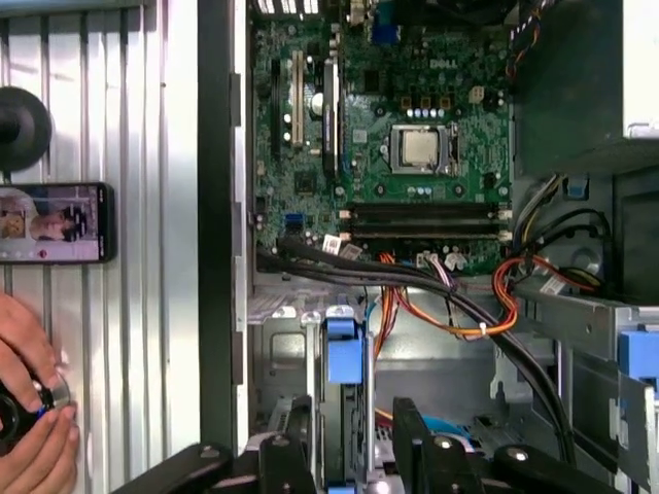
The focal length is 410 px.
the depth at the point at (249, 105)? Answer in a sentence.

The camera is 38.0 centimeters from the point at (249, 105).

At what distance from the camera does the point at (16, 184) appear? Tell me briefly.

Roughly 39.6 centimeters from the viewpoint.

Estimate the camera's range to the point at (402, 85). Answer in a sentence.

Its depth is about 38.9 centimeters.

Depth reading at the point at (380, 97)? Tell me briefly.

38.9 centimeters or so.

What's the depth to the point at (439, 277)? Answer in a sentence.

Its depth is about 34.7 centimeters.

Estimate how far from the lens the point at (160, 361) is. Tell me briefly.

Depth: 40.8 centimeters.

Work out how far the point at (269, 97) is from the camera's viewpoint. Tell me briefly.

About 38.7 centimeters.

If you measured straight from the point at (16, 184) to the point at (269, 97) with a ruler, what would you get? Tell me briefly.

Close to 26.3 centimeters.

